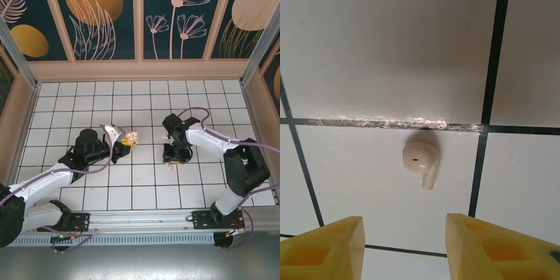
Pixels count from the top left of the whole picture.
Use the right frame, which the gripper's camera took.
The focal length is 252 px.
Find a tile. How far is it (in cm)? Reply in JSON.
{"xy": [354, 171], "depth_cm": 14.5}
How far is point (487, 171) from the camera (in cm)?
13.0
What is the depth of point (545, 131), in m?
0.114
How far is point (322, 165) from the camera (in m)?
0.147
